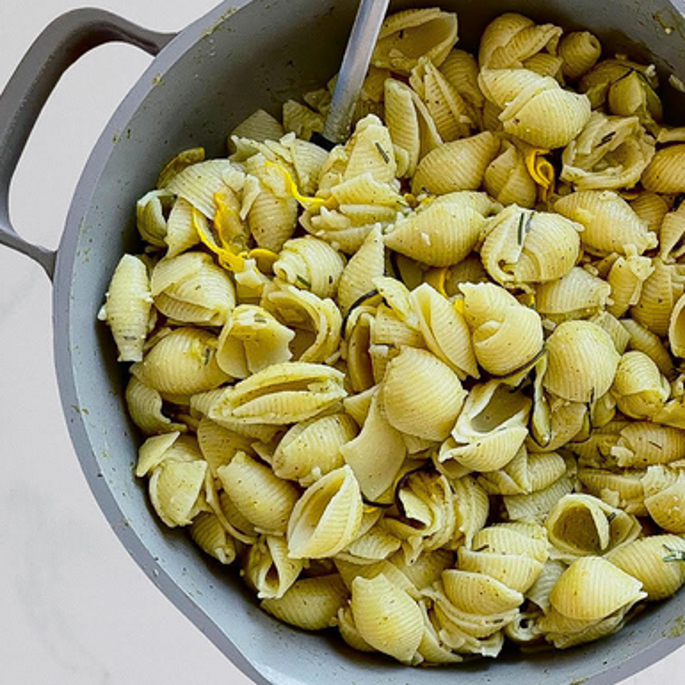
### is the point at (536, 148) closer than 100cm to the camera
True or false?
true

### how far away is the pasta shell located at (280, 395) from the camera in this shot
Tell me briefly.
Along the camera's viewing axis, the pasta shell located at (280, 395) is 55.1cm out.

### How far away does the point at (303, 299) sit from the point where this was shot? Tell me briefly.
In camera coordinates, the point at (303, 299) has a depth of 55.7cm.

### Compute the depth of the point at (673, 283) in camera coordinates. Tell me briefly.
The point at (673, 283) appears at a camera distance of 58.8cm.

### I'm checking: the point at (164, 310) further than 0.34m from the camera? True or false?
true

